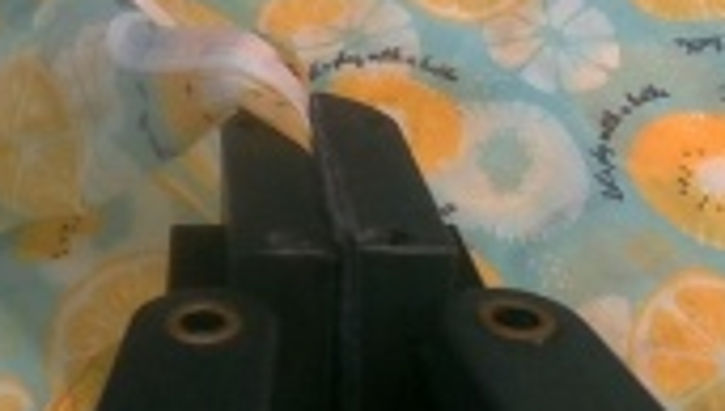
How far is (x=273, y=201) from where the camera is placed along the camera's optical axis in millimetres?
94

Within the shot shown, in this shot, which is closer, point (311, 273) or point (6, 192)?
point (311, 273)

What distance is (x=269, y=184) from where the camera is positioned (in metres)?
0.099

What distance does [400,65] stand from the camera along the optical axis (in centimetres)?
29.7

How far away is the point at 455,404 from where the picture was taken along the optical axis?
0.239 feet

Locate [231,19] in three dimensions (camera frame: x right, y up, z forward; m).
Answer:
(-0.044, 0.062, 0.303)

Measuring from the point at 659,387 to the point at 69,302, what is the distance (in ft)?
0.500

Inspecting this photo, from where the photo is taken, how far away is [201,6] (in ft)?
0.999

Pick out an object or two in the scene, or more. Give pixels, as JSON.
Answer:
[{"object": "pale handle strap", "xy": [180, 48]}]

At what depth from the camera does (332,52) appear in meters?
0.299

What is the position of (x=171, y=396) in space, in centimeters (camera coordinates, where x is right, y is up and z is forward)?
(-1.4, -1.3, 6.5)

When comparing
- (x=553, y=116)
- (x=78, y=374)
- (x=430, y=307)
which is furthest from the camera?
(x=553, y=116)

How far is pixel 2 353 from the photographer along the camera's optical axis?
23.9 centimetres

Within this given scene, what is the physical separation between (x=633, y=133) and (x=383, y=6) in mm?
88

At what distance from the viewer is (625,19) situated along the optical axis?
1.012ft

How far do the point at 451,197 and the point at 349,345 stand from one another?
0.188m

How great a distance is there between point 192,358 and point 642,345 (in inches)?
7.92

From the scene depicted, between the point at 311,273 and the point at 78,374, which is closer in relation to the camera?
the point at 311,273
